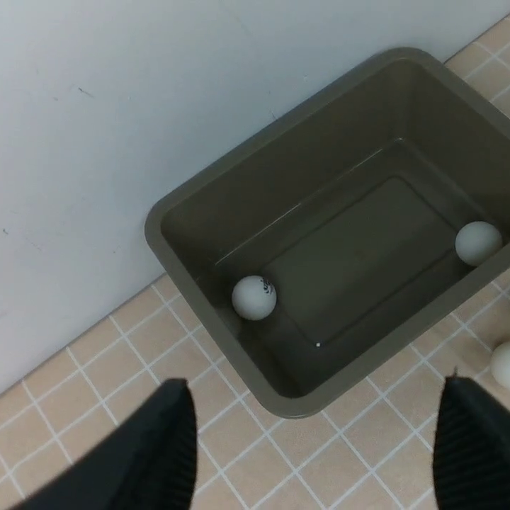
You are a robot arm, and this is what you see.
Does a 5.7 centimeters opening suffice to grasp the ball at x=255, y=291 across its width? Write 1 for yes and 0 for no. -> 1
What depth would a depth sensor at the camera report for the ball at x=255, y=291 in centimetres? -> 55.6
